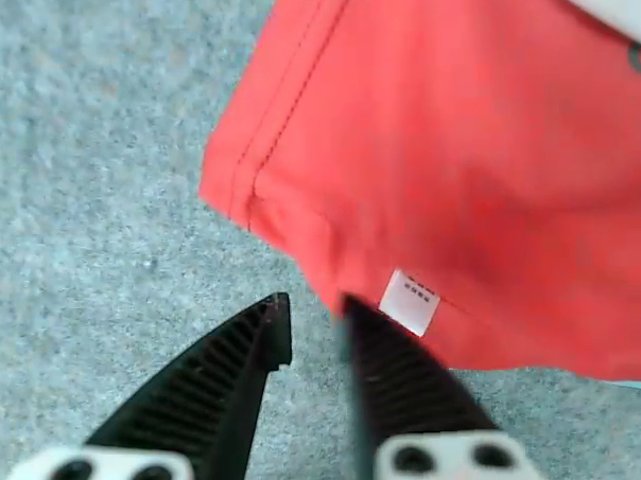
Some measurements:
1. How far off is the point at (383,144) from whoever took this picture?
about 14 cm
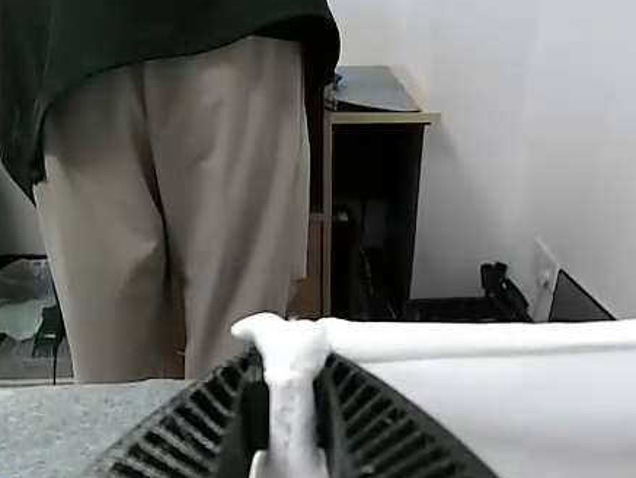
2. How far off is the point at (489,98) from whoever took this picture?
about 156 cm
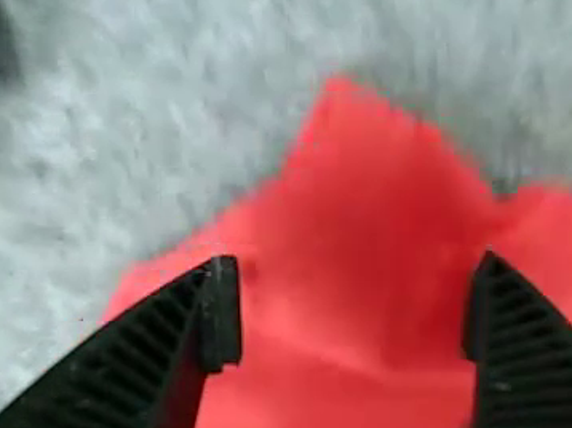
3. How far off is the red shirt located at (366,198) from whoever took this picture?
about 14 cm
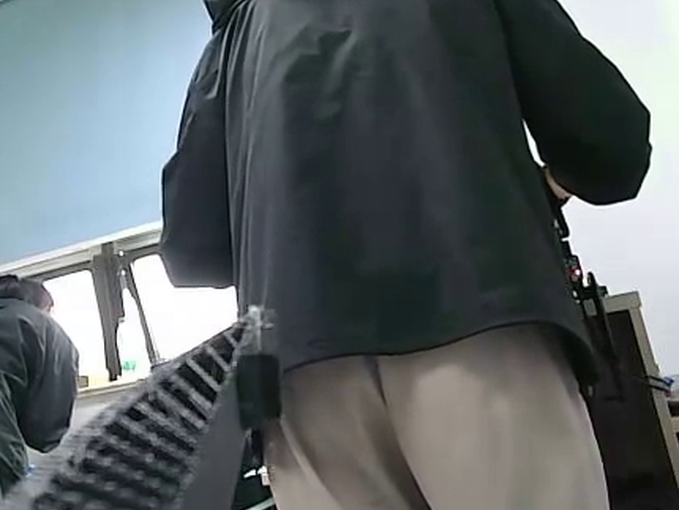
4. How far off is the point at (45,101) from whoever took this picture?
about 257 cm
